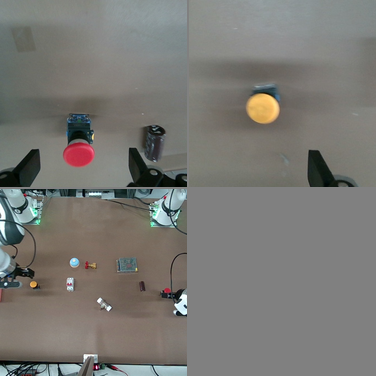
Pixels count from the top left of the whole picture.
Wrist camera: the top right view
| fingertips to the yellow-orange button at pixel [263, 108] | right: 1 centimeter, up: 1 centimeter and forward: 11 centimeters |
